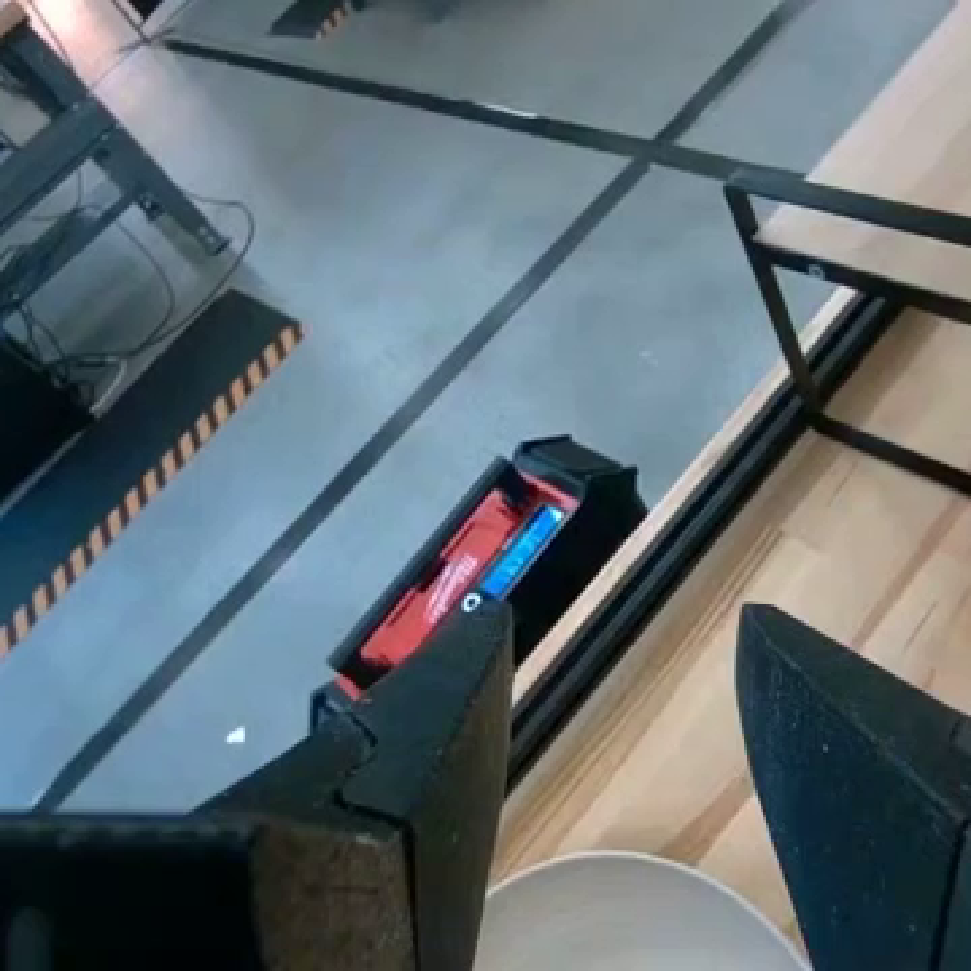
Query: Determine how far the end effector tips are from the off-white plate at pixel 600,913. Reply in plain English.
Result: The off-white plate at pixel 600,913 is located 329 mm from the end effector's fingertips.
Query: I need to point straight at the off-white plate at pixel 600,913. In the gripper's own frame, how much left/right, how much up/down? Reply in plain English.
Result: Aligning the claw with the off-white plate at pixel 600,913 in the gripper's own frame takes 9 mm right and 256 mm down.
